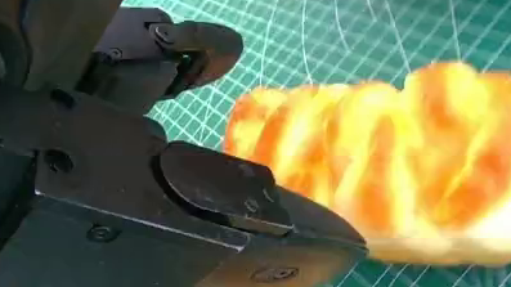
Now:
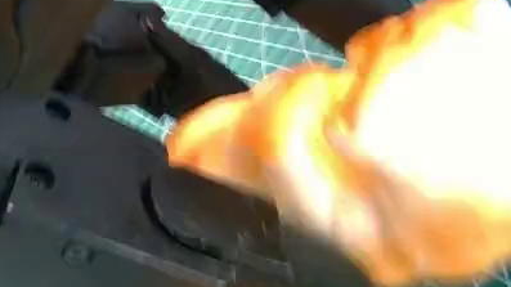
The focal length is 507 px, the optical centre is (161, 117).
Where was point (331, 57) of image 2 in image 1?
[364, 37]
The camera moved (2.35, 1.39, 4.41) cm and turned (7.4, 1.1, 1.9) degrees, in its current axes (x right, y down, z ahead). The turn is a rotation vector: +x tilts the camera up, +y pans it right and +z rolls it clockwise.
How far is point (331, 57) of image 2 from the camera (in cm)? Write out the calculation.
Match in image 1: (364, 37)
Lens distortion: small
Corrected for the turn = (364, 37) rotated by (-7.4, -1.1, -1.9) degrees = (349, 97)
Disparity in y = 97 - 57 = 40 px
Pixels from centre = 97 - 117 = -20 px
Depth = (focal length * move down - pixels from centre * move ahead) / disparity = (507 * 1.39 - (-20) * 4.41) / 40 = (704.73 - (-88.2)) / 40 = 792.93 / 40 = 19.8 cm
